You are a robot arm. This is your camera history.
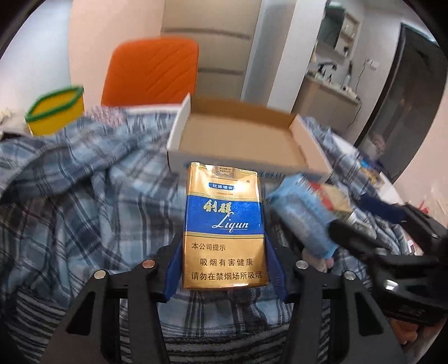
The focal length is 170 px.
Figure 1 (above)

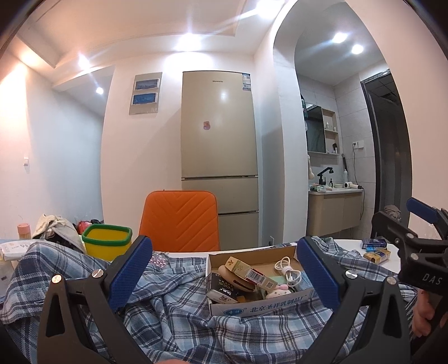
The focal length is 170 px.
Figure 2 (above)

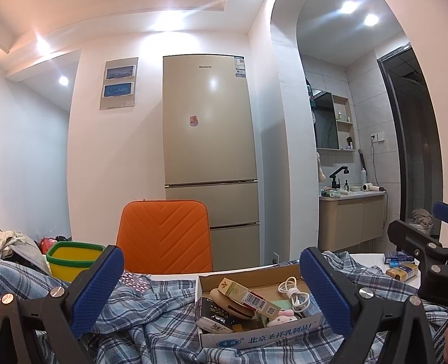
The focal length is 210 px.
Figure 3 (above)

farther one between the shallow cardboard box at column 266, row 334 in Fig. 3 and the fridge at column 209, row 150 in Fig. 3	the fridge
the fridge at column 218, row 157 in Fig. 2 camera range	1.124 metres
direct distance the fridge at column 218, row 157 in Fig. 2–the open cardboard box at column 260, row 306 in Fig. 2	0.987 metres
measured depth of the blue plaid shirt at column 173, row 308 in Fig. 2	0.220 metres
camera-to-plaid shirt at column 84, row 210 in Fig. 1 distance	0.148 metres
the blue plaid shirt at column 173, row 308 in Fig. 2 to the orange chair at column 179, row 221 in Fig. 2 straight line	0.495 metres
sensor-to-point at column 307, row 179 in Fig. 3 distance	1.338 metres
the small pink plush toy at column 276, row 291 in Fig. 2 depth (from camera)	0.246 metres
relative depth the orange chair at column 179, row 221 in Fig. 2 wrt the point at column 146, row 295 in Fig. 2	0.476 metres
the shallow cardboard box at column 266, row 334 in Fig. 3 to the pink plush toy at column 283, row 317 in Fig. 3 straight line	0.042 metres
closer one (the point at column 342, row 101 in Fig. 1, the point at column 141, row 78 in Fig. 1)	the point at column 141, row 78 in Fig. 1
